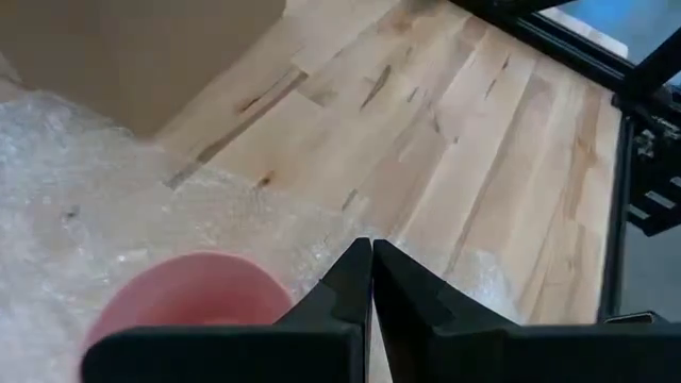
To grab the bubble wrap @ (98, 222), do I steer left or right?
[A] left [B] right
[A] left

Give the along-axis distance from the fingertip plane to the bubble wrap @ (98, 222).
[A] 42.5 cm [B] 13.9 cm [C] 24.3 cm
[B] 13.9 cm

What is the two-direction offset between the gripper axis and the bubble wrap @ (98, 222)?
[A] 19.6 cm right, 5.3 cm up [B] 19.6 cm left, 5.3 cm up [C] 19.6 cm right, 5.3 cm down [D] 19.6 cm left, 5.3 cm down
[D] 19.6 cm left, 5.3 cm down

